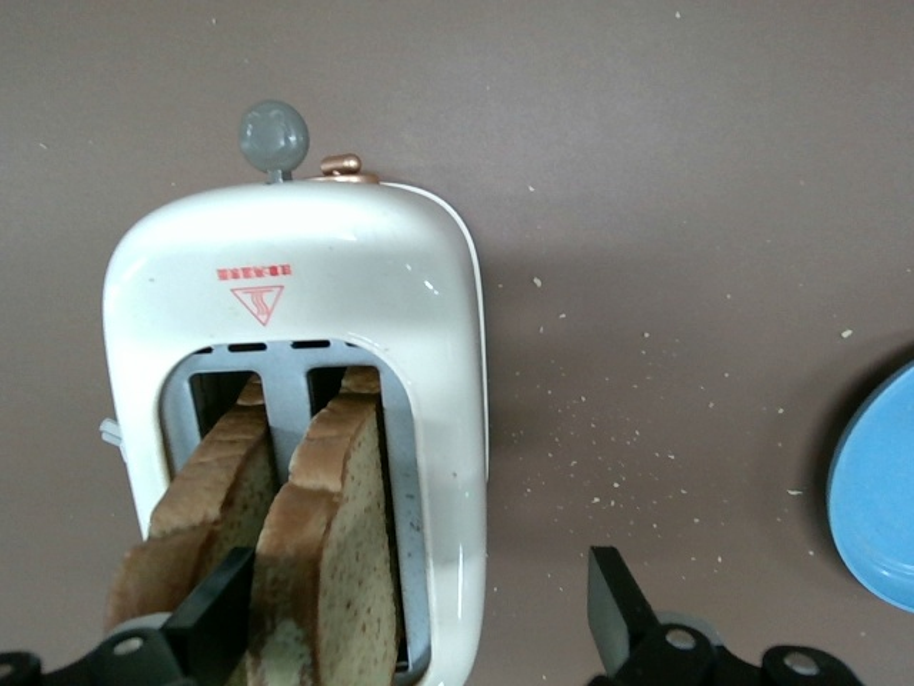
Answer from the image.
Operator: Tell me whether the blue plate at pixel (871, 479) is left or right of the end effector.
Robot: Right
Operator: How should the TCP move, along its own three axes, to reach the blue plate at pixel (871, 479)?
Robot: Right 27.8 cm, down 4.0 cm, forward 19.2 cm
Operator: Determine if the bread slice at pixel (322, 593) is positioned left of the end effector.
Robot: Yes
